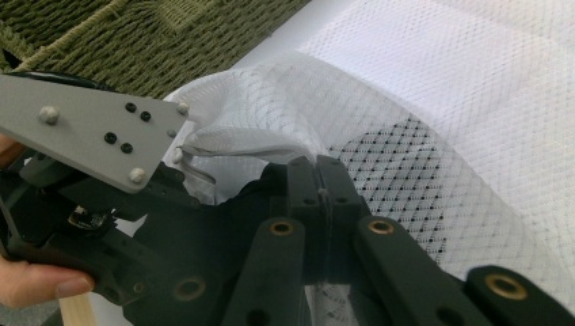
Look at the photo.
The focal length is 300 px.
For my depth test, please say which of pixel (270, 52) and the dark cloth at (383, 144) is the farther object.
A) the dark cloth at (383, 144)
B) pixel (270, 52)
B
Between pixel (391, 18) and pixel (31, 60), which is at greater depth?
A) pixel (391, 18)
B) pixel (31, 60)
A
Of pixel (468, 18) and pixel (427, 266), is the latter farther from the camera?
A) No
B) Yes
A
Pixel (247, 147) and pixel (15, 29): which is further from the camera?
A) pixel (15, 29)
B) pixel (247, 147)
A
Quick check: how far is the dark cloth at (383, 144) from pixel (427, 266)?
A) 0.151 metres
B) 0.727 metres
C) 0.331 metres
A
